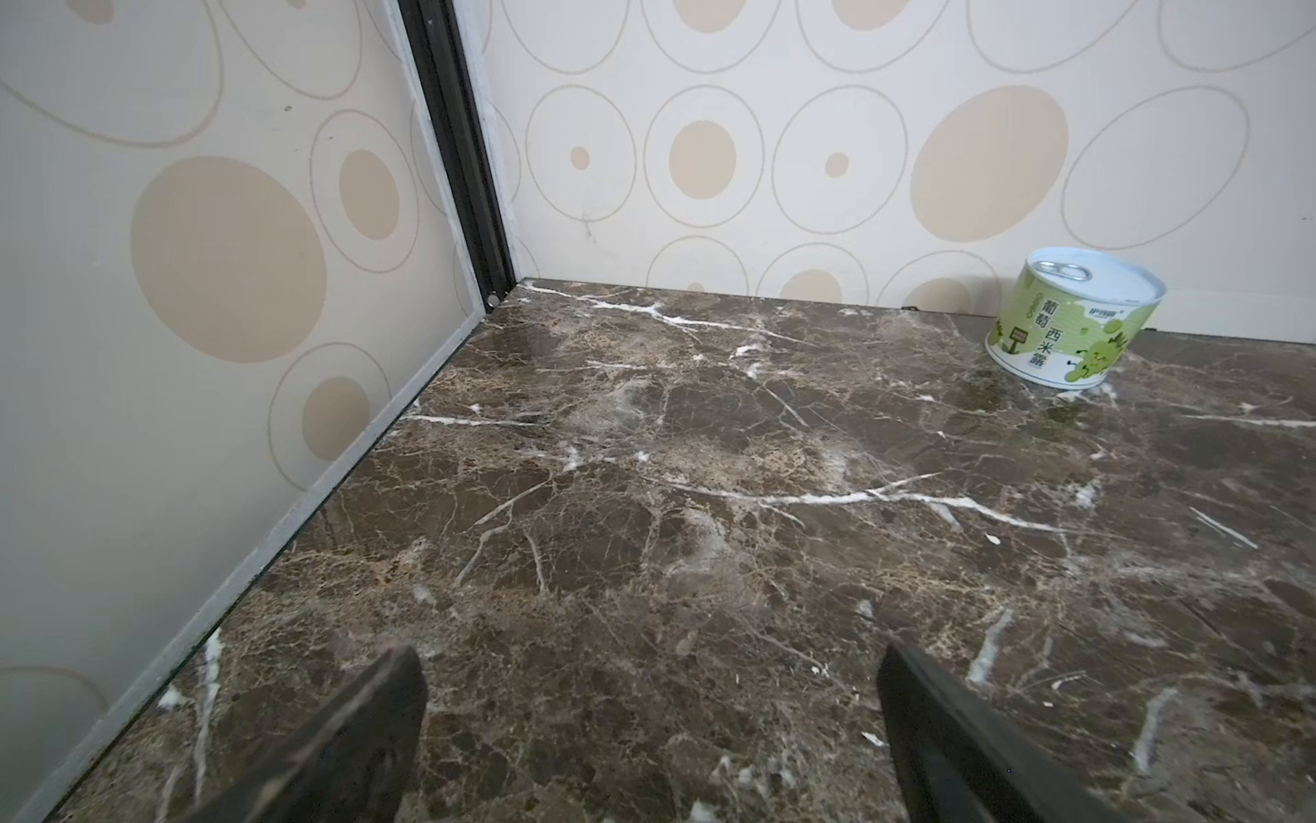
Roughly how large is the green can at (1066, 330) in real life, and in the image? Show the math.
Actual size ≈ 9.5 cm
Edge pixels: (1040, 382), (1107, 253)
Apparent size = √((1107 − 1040)² + (382 − 253)²) = 145 px
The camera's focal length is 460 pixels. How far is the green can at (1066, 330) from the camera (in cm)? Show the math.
Depth = focal length × actual size ÷ apparent size = 460 × 9.5 ÷ 145 = 30.1 cm
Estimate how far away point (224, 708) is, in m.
0.19
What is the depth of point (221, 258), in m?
0.26
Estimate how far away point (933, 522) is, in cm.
24.2
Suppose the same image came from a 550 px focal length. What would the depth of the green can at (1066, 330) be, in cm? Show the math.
Depth = focal length × actual size ÷ apparent size = 550 × 9.5 ÷ 145 = 36.0 cm
